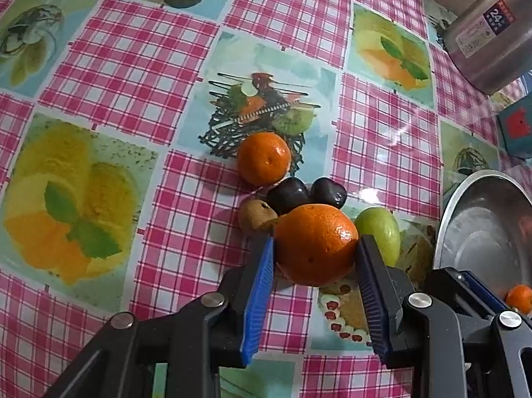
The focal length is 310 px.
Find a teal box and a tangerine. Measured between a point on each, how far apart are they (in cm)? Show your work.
Teal box: pixel (531, 129), depth ≈ 32.1 cm
Tangerine: pixel (316, 239), depth ≈ 11.1 cm
Offset in the image plane ≈ 29.2 cm
Depth offset = 32.1 - 11.1 = 21.0 cm
Distance = √(offset in the image plane² + depth offset²) = √(29.2² + 21.0²) = 36.0 cm
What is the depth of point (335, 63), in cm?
28.0
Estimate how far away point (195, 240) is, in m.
0.183
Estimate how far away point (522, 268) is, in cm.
29.9
